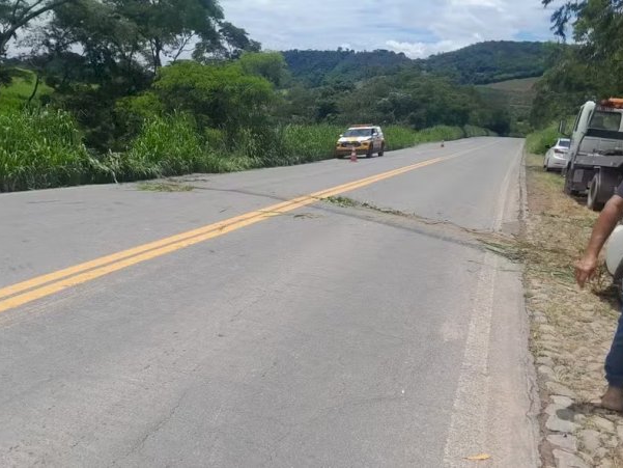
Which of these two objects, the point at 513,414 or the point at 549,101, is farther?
the point at 549,101

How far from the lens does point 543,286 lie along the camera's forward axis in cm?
799

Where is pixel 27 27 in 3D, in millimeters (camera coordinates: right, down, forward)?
(-14518, -10549, 35002)

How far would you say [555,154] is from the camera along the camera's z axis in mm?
31073

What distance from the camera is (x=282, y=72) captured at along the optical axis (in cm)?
5174

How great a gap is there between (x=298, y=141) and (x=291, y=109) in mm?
12755

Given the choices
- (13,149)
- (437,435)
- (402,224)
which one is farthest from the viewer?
(13,149)

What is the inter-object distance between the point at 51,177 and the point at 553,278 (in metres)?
10.9

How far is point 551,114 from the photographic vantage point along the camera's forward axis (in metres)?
67.6

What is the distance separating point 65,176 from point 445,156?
30.4 m

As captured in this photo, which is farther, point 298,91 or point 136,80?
point 298,91

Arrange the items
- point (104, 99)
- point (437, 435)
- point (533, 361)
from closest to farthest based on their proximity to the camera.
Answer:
point (437, 435) < point (533, 361) < point (104, 99)

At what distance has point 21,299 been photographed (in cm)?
556

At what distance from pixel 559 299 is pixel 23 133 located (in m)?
11.6

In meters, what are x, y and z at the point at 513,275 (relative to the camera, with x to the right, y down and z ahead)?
(2.44, 0.50, 8.50)

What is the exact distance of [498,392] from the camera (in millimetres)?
4613

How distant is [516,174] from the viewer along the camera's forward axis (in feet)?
94.8

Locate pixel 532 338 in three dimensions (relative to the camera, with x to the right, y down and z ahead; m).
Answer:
(1.87, 0.89, 5.98)

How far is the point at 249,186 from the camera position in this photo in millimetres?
16627

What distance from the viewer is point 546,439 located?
404cm

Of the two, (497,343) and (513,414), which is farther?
(497,343)

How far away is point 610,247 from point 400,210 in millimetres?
6346

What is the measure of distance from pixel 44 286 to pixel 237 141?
69.2 feet
